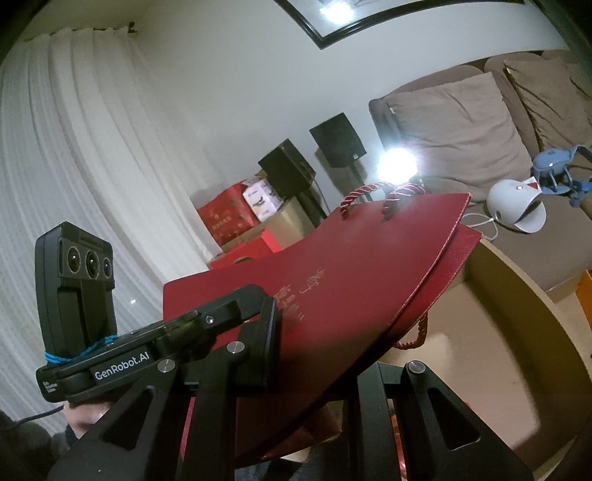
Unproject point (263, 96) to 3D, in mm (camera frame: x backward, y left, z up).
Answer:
(-1085, 152, 828)

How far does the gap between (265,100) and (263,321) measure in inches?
51.64

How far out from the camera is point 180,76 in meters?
1.097

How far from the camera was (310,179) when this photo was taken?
99.0 cm

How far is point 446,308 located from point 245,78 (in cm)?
140.1

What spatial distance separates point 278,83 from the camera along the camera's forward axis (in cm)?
102.6

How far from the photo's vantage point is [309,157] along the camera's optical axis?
1211mm

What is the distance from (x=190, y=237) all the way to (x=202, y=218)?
0.131 meters

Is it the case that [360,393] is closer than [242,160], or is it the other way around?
[360,393]

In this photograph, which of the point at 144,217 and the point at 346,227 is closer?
the point at 346,227

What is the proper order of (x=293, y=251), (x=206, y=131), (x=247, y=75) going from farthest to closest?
(x=206, y=131) → (x=247, y=75) → (x=293, y=251)

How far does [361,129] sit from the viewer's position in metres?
1.046

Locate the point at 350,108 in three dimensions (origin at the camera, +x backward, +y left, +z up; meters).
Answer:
(-1.002, -0.312, 0.700)

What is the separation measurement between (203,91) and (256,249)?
1082mm

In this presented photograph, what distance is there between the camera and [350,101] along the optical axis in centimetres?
98.2

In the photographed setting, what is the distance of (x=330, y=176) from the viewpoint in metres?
1.234

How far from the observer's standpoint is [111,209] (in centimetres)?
64.1

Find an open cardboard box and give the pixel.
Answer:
(536, 292)
